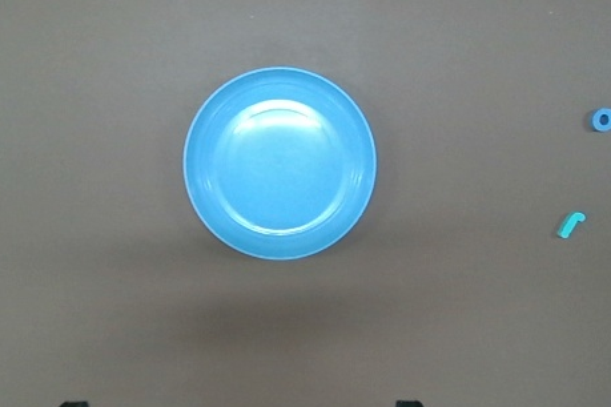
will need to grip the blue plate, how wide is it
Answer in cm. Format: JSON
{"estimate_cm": 19.7}
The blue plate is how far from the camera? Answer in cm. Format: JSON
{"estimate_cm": 54.5}
